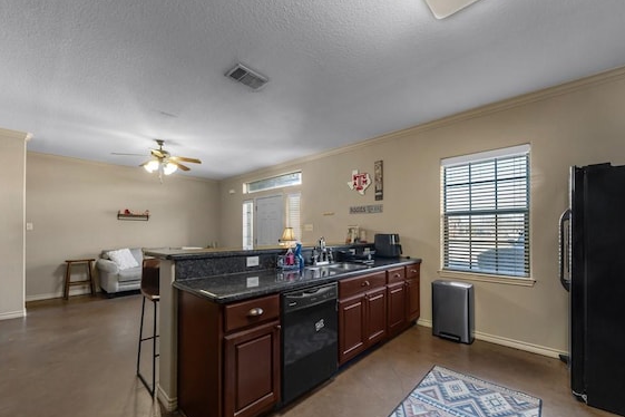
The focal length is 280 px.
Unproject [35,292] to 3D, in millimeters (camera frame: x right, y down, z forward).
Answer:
(-5082, 1539, 5147)

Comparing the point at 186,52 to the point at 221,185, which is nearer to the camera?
the point at 186,52

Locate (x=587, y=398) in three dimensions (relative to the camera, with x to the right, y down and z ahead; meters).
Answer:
(2.00, 1.38, 2.06)

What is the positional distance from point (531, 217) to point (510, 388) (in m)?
1.64

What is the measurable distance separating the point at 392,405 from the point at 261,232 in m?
4.93

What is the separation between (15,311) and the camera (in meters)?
3.98

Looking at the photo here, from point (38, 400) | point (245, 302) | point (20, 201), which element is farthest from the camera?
point (20, 201)

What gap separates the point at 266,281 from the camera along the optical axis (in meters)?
2.12

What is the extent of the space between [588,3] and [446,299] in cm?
276

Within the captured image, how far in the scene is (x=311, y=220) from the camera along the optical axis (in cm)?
537

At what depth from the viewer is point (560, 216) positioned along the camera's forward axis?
8.69ft

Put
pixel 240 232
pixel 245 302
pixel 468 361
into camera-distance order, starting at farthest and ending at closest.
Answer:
pixel 240 232 → pixel 468 361 → pixel 245 302

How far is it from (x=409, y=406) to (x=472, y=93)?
2926 mm

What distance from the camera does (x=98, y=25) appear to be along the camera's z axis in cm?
190

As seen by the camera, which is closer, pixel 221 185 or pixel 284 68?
pixel 284 68

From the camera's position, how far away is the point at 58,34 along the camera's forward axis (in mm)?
1984

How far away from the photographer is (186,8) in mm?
1758

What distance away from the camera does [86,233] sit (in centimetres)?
575

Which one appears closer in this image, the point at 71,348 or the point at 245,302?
the point at 245,302

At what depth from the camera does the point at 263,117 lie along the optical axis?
11.6 feet

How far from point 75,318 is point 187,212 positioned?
3.52 m

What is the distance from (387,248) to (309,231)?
6.33 feet

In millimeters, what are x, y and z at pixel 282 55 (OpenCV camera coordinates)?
(-244, -1234, 2255)
